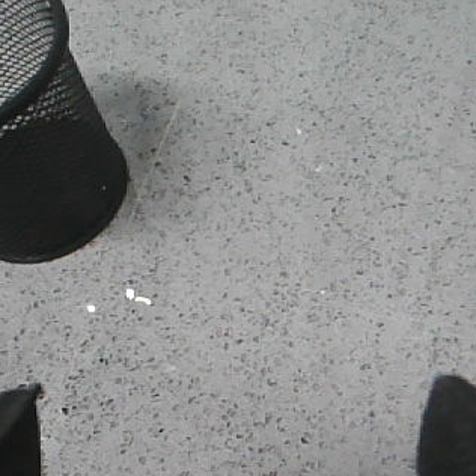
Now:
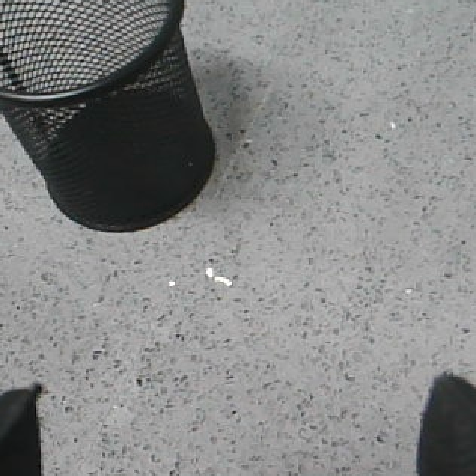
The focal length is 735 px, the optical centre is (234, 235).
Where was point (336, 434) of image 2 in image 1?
[262, 440]
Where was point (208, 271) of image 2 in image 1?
[128, 293]
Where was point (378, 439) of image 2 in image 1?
[303, 440]
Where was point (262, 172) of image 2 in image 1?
[175, 189]
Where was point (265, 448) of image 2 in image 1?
[194, 462]
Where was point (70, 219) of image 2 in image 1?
out of view
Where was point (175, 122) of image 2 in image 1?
[77, 149]
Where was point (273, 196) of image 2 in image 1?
[187, 212]
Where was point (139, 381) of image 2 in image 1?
[65, 410]
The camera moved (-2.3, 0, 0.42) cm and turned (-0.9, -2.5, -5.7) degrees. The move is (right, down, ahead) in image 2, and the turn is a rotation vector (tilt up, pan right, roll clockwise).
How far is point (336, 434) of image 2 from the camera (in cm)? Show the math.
In image 1: (262, 440)
Lens distortion: small
With the camera's turn undone = (262, 440) rotated by (0.9, 2.5, 5.7) degrees = (274, 431)
Disparity in x = 274 - 336 = -62 px
Pixels from centre = 274 - 234 = 40 px
Depth = (focal length · move right - pixels from centre · move ahead) / disparity = (735 · (-2.3) - 40 · 0.42) / (-62) = (-1690.5 - 16.8) / (-62) = -1707.3 / (-62) = 27.5 cm
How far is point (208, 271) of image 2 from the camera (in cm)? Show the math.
In image 1: (128, 293)
Lens distortion: small
With the camera's turn undone = (128, 293) rotated by (0.9, 2.5, 5.7) degrees = (156, 272)
Disparity in x = 156 - 208 = -52 px
Pixels from centre = 156 - 234 = -78 px
Depth = (focal length · move right - pixels from centre · move ahead) / disparity = (735 · (-2.3) - (-78) · 0.42) / (-52) = (-1690.5 - (-32.76)) / (-52) = -1657.74 / (-52) = 31.9 cm
